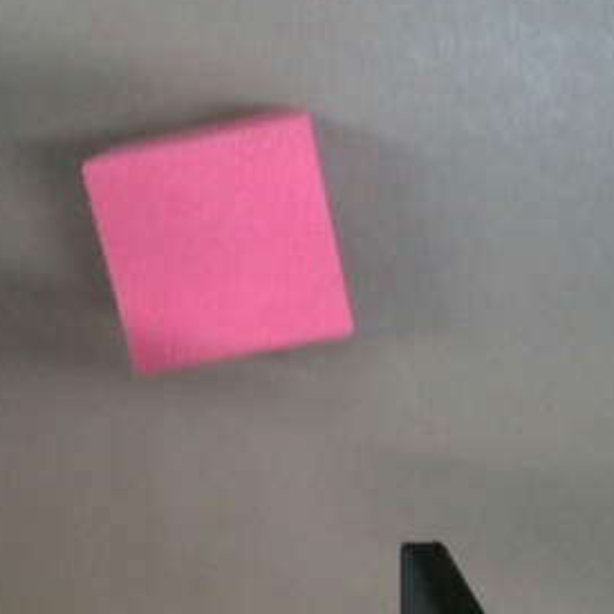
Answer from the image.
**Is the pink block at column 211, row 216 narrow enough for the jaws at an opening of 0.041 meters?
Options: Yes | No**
No

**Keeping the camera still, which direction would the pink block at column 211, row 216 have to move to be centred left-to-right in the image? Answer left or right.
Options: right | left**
right

